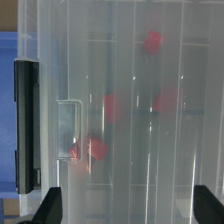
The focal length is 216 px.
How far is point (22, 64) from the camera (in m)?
0.270
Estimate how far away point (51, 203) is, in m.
0.123
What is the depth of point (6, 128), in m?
0.455
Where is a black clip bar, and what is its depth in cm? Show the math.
Position in the image: (26, 126)
Edge pixels: (26, 59), (28, 193)
Apparent span = sqrt((28 - 26)^2 + (193 - 59)^2) = 134 px
Physical span: about 17.6 cm
Depth = focal length * physical span / apparent span = 216 * 17.6 / 134 = 28.4 cm
